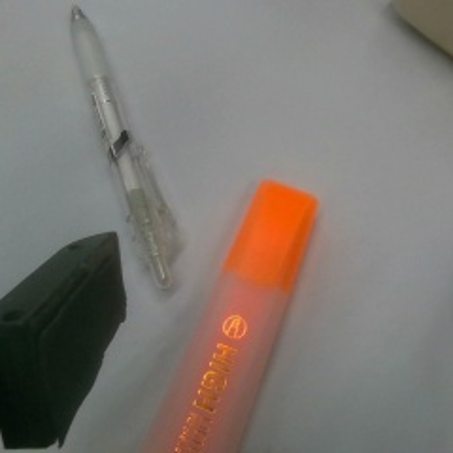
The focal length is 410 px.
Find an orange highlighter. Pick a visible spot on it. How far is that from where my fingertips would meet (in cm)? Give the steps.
Where the fingertips would meet: pixel (284, 254), depth ≈ 11.4 cm
Orange highlighter: pixel (206, 408), depth ≈ 11.7 cm
Forward = object depth - fingertip depth = 11.7 - 11.4 = 0.3 cm
Right of the fingertips ≈ -2.2 cm
Down from the fingertips ≈ 4.5 cm
Total distance = sqrt(forward^2 + right^2 + down^2) = sqrt(0.3^2 + (-2.2)^2 + 4.5^2) = 5.0 cm
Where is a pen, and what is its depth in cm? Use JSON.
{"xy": [150, 218], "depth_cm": 14.8}
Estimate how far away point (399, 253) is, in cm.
16.1
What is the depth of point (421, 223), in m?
0.167
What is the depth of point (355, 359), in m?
0.142
